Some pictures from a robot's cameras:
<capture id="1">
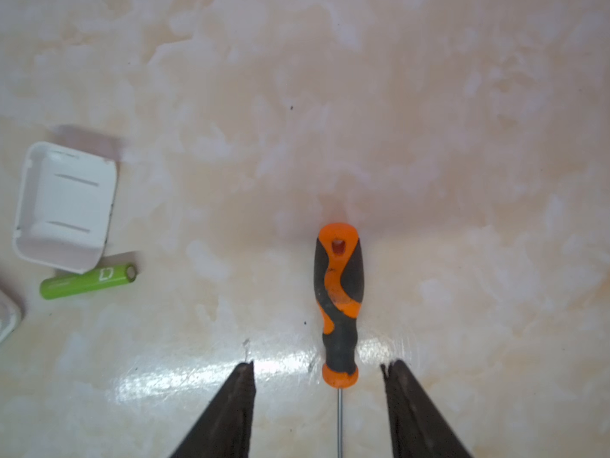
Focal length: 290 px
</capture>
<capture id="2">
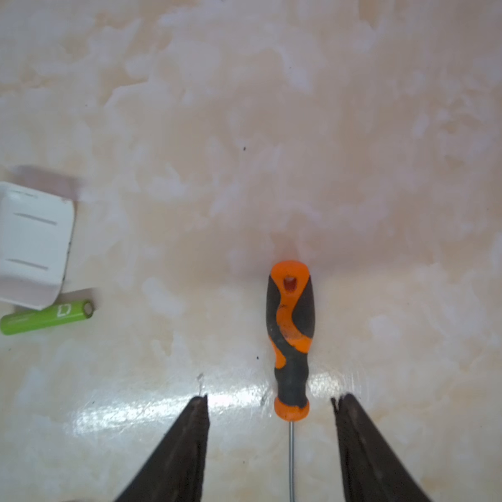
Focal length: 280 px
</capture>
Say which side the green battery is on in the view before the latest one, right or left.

Left

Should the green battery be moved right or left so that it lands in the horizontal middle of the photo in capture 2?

Right

